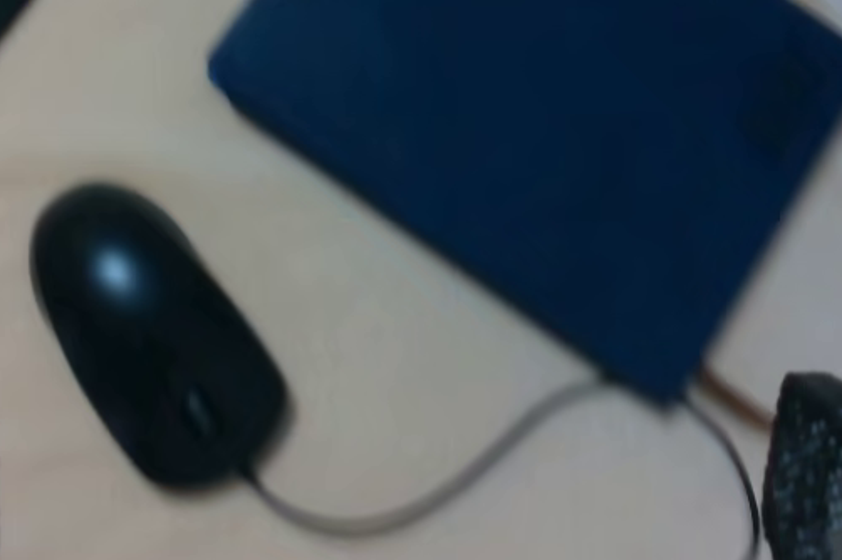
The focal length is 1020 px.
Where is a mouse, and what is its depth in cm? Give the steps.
Pixel: (170, 362)
Opposite edges: (53, 203), (242, 465)
Size in pixels = √((242 - 53)² + (465 - 203)²) = 323 px
Actual size ≈ 11.2 cm
Distance = focal length × actual size / size in pixels = 1020 × 11.2 / 323 = 35.4 cm
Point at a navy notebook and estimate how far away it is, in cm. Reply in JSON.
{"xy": [512, 52], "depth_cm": 38.6}
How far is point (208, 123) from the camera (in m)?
0.384
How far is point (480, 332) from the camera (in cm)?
38.2
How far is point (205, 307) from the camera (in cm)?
34.4
